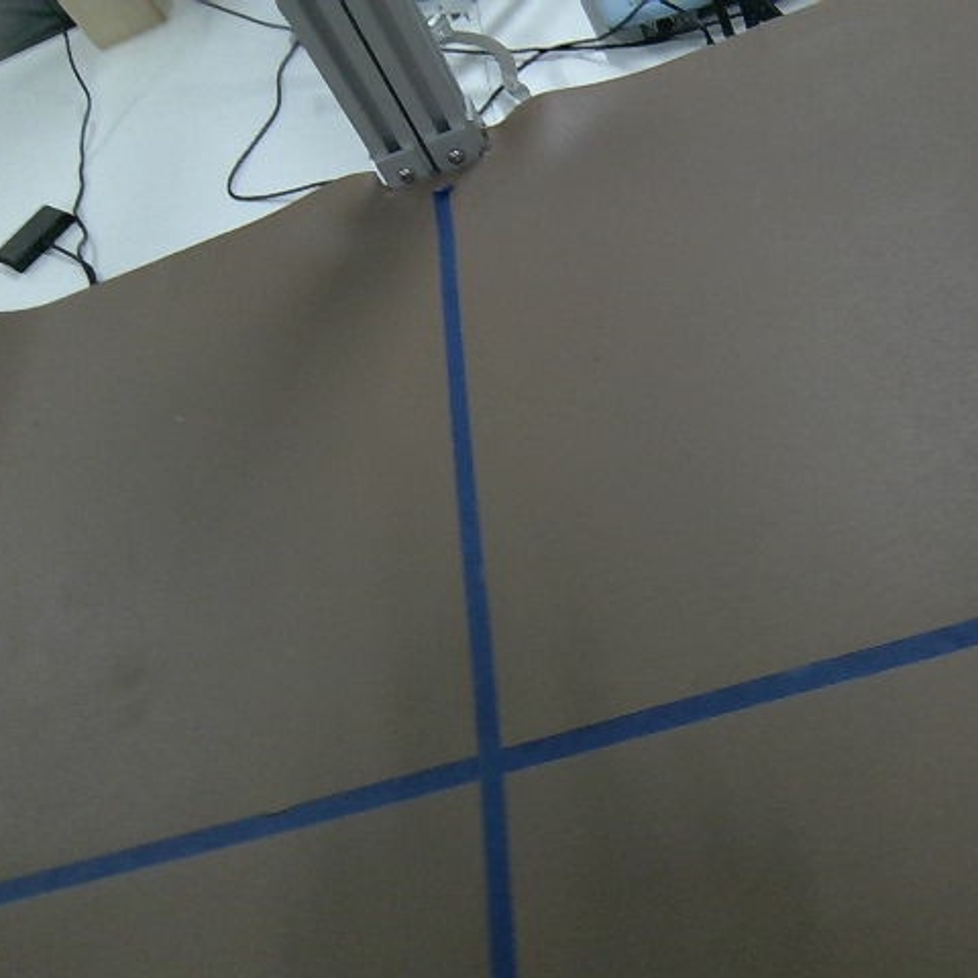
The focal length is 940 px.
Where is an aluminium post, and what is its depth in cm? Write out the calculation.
Location: (396, 92)
Edges: (338, 104), (438, 45)
Span in pixels = sqrt((438 - 338)^2 + (104 - 45)^2) = 116 px
Actual span: about 6.7 cm
Distance from the camera = focal length * actual span / span in pixels = 940 * 6.7 / 116 = 54.3 cm
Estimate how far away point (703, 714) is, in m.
0.362
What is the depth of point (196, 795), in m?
0.415
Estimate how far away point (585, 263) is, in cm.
51.8
